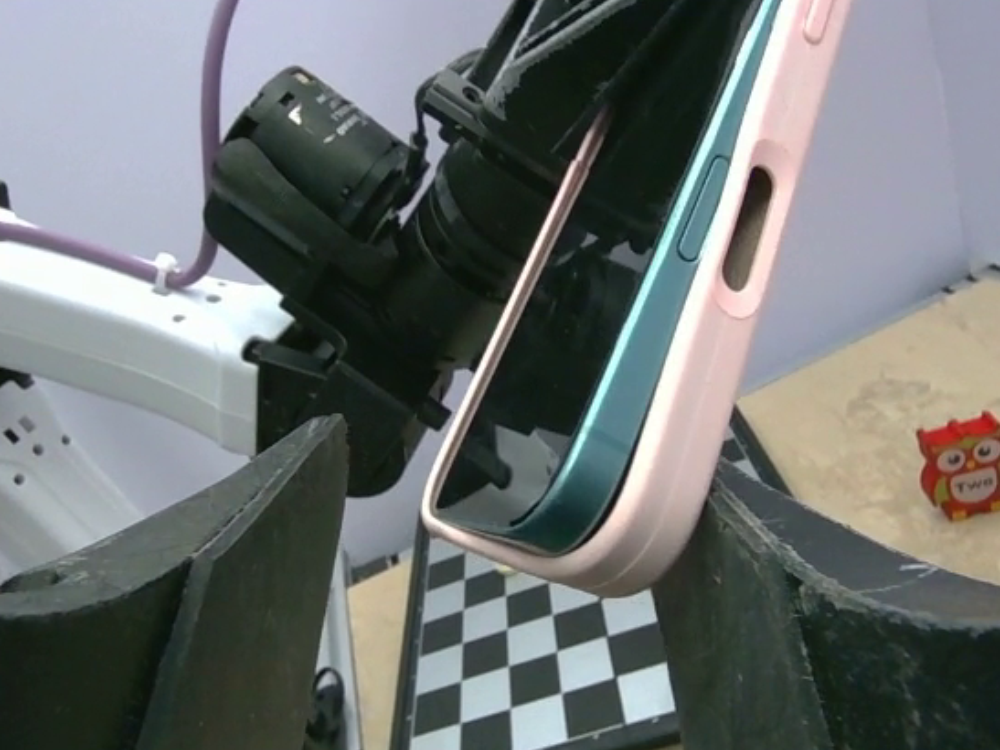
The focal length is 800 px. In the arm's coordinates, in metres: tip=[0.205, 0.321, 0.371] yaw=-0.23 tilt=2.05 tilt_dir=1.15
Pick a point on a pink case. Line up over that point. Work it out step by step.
Pink case: at (635, 544)
Going straight down, the gripper lands: below the picture
Offset right in the picture ≈ 0.024 m
Offset up in the picture ≈ -0.048 m, ignoring height (the point only appears above the landing spot because of the viewpoint)
Picture right, in the arm's axes = (cos(yaw), sin(yaw)) = (cos(-0.23), sin(-0.23)) = (0.974, -0.228)
Picture up, in the arm's axes = (-sin(yaw), cos(yaw)) = (0.228, 0.974)
Move = offset right × picture right + offset up × picture up = 0.024 × (0.974, -0.228) + (-0.048) × (0.228, 0.974) = (0.012, -0.052) m
Target = tip + move = (0.205, 0.321) + (0.012, -0.052) = (0.217, 0.269) m
Distance to move = √(0.012² + (-0.052)²) = 0.053 m
Lined up before the move (within 0.02 m)? 0.053 ≥ 0.02, so no
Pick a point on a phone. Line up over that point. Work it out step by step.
Phone: at (587, 450)
Going straight down, the gripper lands: below the picture
Offset right in the picture ≈ 0.022 m
Offset up in the picture ≈ -0.043 m, ignoring height (the point only appears above the landing spot because of the viewpoint)
Picture right, in the arm's axes = (cos(yaw), sin(yaw)) = (cos(-0.23), sin(-0.23)) = (0.974, -0.228)
Picture up, in the arm's axes = (-sin(yaw), cos(yaw)) = (0.228, 0.974)
Move = offset right × picture right + offset up × picture up = 0.022 × (0.974, -0.228) + (-0.043) × (0.228, 0.974) = (0.012, -0.047) m
Target = tip + move = (0.205, 0.321) + (0.012, -0.047) = (0.217, 0.274) m
Distance to move = √(0.012² + (-0.047)²) = 0.049 m
Lined up before the move (within 0.02 m)? 0.049 ≥ 0.02, so no
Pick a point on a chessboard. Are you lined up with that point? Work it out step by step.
Chessboard: at (532, 657)
Going straight down, the gripper lands: below the picture
Offset right in the picture ≈ -0.078 m
Offset up in the picture ≈ 0.323 m
Picture right, in the arm's axes = (cos(yaw), sin(yaw)) = (cos(-0.23), sin(-0.23)) = (0.974, -0.228)
Picture up, in the arm's axes = (-sin(yaw), cos(yaw)) = (0.228, 0.974)
Move = offset right × picture right + offset up × picture up = -0.078 × (0.974, -0.228) + 0.323 × (0.228, 0.974) = (-0.002, 0.332) m
Target = tip + move = (0.205, 0.321) + (-0.002, 0.332) = (0.203, 0.653) m
Distance to move = √((-0.002)² + 0.332²) = 0.332 m
Lined up (within 0.02 m)? 0.332 ≥ 0.02, so no
